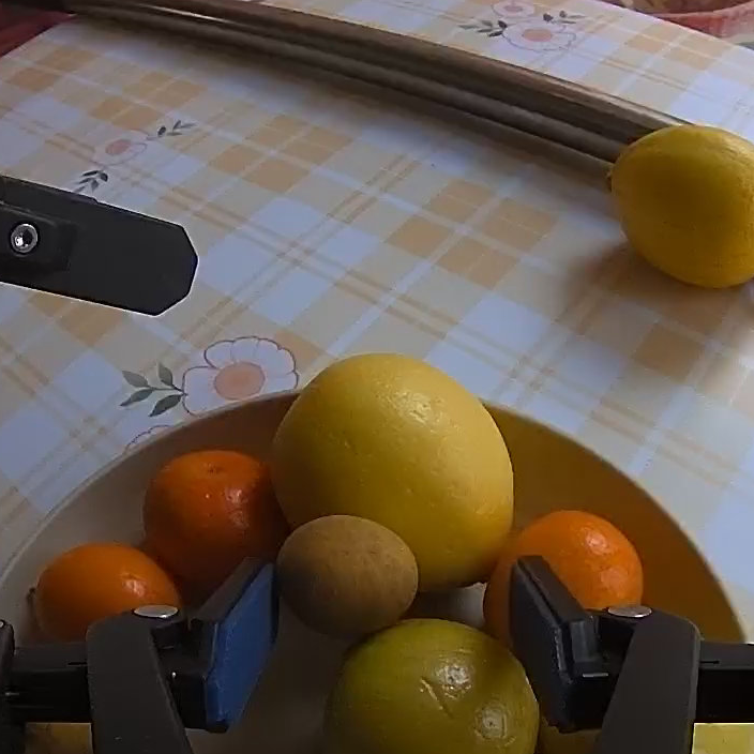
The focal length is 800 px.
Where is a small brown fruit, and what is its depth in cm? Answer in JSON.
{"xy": [344, 569], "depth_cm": 14.5}
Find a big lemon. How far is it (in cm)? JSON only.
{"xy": [433, 709], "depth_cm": 13.9}
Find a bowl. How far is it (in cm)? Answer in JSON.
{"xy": [267, 753], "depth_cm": 18.0}
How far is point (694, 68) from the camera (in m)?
0.378
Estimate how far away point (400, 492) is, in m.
0.176
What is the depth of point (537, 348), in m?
0.262
